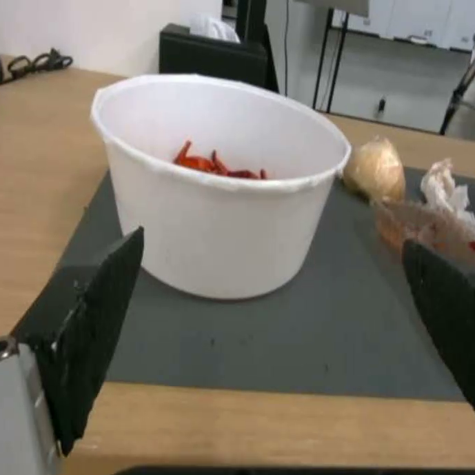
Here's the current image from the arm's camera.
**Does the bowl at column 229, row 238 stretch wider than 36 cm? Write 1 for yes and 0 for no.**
0

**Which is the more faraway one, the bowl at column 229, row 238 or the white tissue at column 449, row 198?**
the white tissue

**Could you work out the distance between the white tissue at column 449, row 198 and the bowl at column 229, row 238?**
39.4 cm

